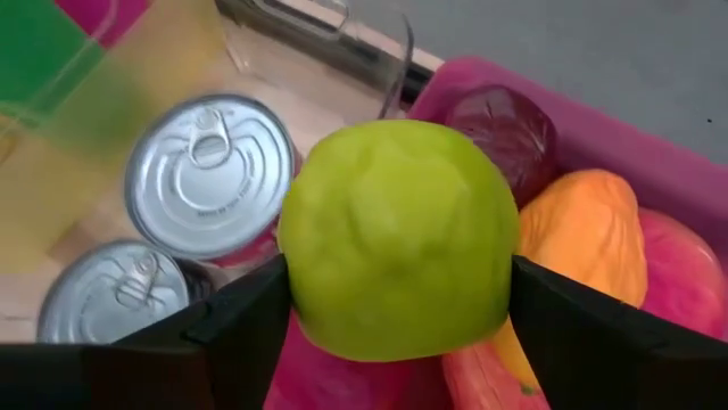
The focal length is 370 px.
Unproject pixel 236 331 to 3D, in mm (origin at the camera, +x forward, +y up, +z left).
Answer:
(69, -24, 24)

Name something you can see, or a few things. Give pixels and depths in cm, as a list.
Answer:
- yellow-green apple [397, 238]: 8.3 cm

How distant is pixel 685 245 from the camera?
0.571ft

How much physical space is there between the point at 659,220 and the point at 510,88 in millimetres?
100

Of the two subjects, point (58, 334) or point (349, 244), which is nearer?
point (349, 244)

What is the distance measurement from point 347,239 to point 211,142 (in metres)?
0.130

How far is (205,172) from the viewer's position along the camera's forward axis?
0.181 metres

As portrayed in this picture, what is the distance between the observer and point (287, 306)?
9.8 cm

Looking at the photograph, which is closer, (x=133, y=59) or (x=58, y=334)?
(x=58, y=334)

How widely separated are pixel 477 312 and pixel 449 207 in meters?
0.027

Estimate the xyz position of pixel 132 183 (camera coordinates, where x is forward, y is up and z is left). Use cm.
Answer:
(18.1, 1.1, 11.3)

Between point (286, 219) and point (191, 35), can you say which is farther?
point (191, 35)

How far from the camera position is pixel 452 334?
0.090 meters

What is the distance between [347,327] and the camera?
89 millimetres

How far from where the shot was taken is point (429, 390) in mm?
179

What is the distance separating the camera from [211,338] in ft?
0.199

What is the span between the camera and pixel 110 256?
8.40 inches

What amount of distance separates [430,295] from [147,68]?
25.0 centimetres
